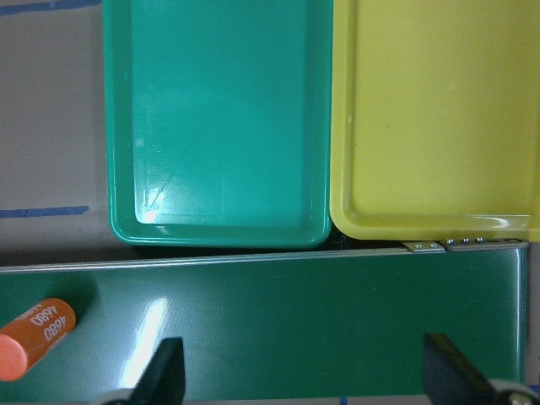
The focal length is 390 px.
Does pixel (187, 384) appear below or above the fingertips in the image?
Below.
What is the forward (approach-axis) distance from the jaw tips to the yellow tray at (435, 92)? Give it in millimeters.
292 mm.
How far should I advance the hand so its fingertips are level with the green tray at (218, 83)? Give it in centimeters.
30.5 cm.
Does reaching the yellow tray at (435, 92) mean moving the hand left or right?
Right.
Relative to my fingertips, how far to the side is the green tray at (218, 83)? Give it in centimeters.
Left: 7.4 cm.
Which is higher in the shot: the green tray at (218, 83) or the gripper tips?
The green tray at (218, 83).
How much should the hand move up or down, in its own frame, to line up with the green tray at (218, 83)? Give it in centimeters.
Up: 16.0 cm.
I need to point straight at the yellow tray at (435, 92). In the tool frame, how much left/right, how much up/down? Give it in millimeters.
Right: 168 mm / up: 148 mm.
